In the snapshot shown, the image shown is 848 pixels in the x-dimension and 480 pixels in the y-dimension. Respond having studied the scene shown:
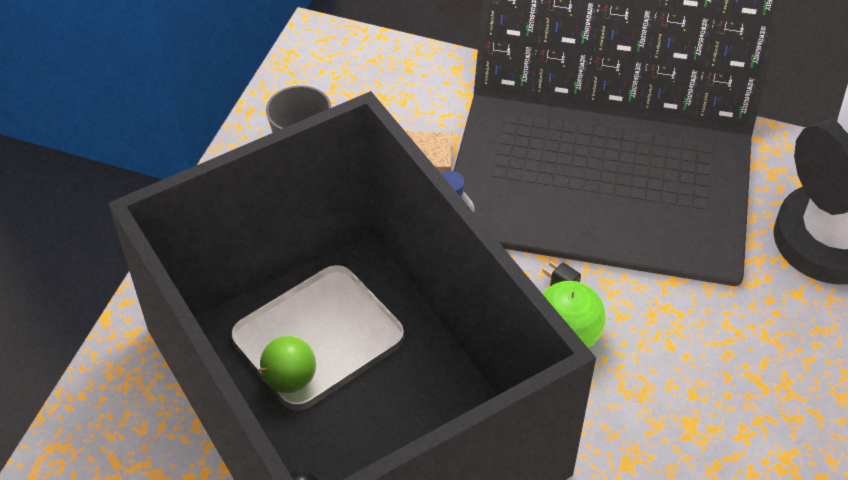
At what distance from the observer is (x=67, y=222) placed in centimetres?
236.3

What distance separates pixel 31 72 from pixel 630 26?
1.294m

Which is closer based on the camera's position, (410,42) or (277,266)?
(277,266)

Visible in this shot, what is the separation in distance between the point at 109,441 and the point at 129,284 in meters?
0.207

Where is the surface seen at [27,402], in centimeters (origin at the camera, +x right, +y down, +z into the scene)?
(-68.8, 28.2, 210.7)

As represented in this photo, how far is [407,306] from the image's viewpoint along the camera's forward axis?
138.5cm

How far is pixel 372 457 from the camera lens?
1.263m

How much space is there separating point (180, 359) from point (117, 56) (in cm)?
111.2

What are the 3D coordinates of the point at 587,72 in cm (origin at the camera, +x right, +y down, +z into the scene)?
(20.7, -21.2, 153.9)

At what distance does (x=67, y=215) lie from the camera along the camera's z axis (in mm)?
2374

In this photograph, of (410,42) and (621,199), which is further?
(410,42)

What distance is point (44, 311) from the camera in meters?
2.229

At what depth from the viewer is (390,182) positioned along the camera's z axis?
4.340 ft

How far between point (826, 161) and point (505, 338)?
40.6 centimetres

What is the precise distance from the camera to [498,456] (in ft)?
3.655

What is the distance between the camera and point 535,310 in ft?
3.680

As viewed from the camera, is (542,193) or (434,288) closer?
(434,288)
